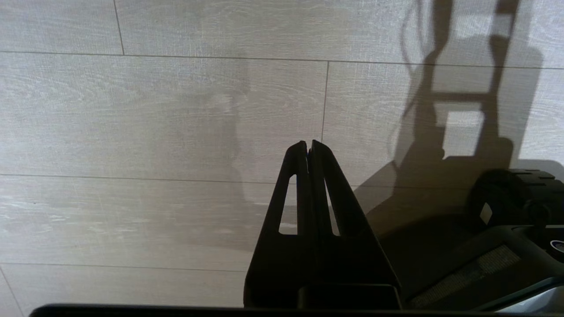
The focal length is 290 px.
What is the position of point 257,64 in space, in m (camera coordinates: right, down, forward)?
(-0.035, -0.136, 0.405)

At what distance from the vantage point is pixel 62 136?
458 millimetres

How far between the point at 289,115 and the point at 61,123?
0.360 meters

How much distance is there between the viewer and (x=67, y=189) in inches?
19.63

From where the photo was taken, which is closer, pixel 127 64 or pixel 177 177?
pixel 127 64

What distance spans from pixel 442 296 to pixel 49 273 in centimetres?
71.2

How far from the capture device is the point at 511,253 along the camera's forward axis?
0.276 meters

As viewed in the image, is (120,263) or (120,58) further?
(120,263)

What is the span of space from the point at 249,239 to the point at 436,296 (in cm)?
32.0

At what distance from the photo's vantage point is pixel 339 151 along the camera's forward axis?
1.494ft

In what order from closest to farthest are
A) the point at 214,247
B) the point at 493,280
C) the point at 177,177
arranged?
the point at 493,280
the point at 177,177
the point at 214,247

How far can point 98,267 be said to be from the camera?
0.572 meters

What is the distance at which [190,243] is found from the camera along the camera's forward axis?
0.538m

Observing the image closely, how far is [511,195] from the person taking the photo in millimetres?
385

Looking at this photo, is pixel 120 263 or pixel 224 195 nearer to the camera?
pixel 224 195

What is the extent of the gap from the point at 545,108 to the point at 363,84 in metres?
0.273

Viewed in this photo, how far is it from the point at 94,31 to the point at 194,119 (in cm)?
17.5

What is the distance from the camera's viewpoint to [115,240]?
54.2 centimetres

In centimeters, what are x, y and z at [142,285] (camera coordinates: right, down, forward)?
(-28.9, 25.5, 58.6)

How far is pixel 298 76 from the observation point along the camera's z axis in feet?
1.348

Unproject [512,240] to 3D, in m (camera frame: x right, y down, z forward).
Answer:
(0.231, 0.080, 0.286)

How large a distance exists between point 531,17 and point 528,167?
8.95 inches

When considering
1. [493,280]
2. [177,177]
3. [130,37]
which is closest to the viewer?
[493,280]
